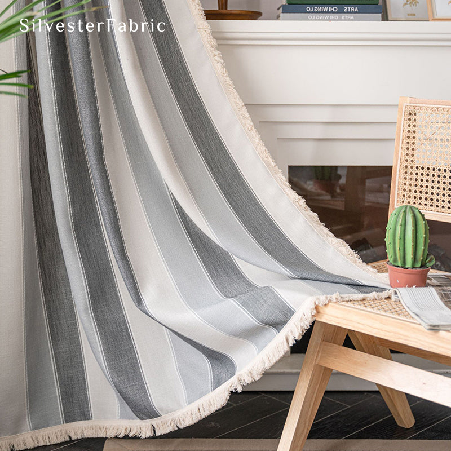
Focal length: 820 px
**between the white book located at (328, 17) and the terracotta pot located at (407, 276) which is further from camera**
the white book

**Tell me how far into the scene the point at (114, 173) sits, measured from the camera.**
2.19 m

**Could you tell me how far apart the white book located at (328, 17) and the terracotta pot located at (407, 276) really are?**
0.82 m

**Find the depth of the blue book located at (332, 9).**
2.30 m

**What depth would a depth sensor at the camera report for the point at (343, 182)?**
2.48 m

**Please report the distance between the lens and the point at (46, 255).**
2.22 m

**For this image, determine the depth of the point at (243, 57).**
2.30 m

